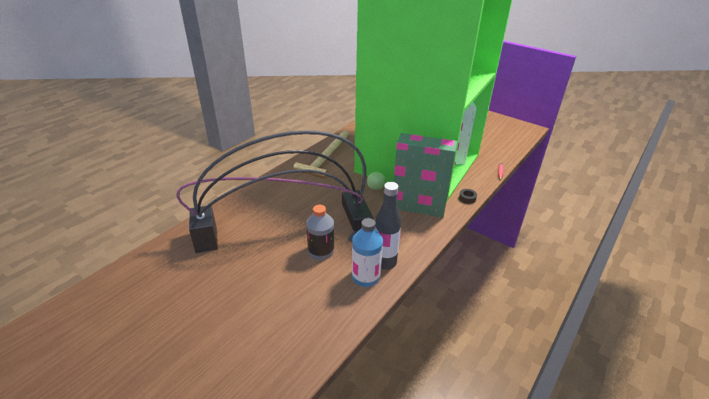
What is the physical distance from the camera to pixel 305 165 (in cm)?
140.5

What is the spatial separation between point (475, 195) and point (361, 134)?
388 mm

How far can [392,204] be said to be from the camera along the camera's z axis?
978 mm

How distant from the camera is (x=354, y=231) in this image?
3.881 feet

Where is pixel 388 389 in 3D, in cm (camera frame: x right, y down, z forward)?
(11.4, 64.4, 149.4)

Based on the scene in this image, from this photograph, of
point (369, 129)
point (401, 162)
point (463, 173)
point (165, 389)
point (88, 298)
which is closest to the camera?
point (165, 389)

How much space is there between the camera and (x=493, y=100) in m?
1.778

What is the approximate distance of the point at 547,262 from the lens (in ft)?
6.538

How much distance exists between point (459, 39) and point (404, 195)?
1.403 ft

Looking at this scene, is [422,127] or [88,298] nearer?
[88,298]

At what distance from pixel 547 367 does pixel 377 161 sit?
822 millimetres

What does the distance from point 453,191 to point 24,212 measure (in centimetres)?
214.6

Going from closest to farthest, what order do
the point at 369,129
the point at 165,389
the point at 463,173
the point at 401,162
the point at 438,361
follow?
the point at 165,389
the point at 401,162
the point at 369,129
the point at 463,173
the point at 438,361

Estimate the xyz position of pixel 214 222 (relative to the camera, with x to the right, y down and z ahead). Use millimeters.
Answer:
(-363, 58, 1134)

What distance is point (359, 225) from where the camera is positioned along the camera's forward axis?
118.1cm

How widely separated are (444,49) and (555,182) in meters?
1.738

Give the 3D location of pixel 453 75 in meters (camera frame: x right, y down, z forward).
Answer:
(0.244, -0.307, 1.089)

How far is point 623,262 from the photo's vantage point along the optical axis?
78.79 inches

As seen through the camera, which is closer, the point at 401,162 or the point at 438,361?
the point at 401,162

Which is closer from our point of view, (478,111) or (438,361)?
(478,111)

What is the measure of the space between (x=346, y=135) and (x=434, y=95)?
508 mm

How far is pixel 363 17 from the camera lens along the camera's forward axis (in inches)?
44.40

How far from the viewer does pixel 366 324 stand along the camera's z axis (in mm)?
949
